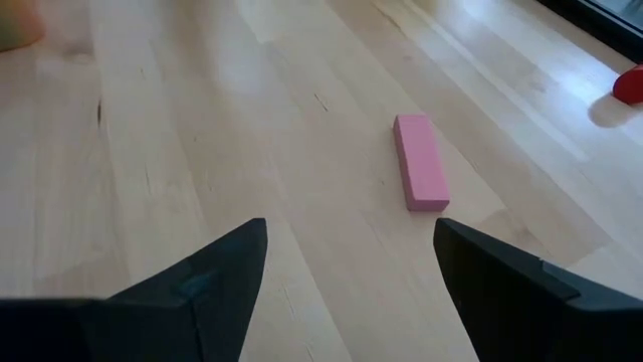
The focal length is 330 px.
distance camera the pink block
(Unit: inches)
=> about 8.6 in
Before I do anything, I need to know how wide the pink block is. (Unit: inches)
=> about 1.1 in
